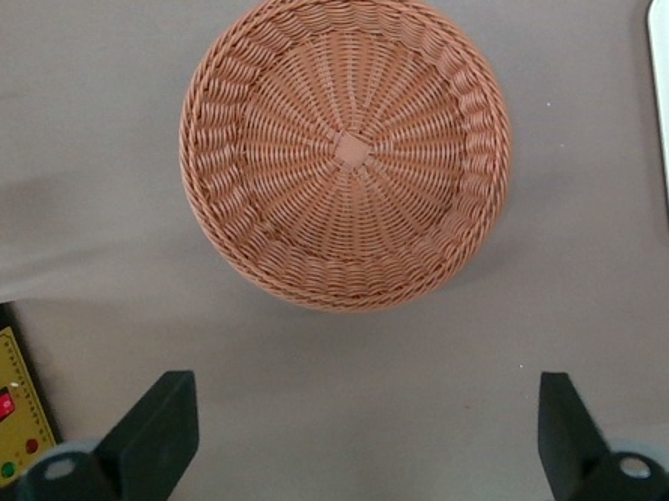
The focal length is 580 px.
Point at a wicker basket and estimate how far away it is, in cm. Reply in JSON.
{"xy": [346, 122], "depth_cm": 55.2}
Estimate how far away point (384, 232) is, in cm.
57.1
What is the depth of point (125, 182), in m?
0.568
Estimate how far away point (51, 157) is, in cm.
56.1
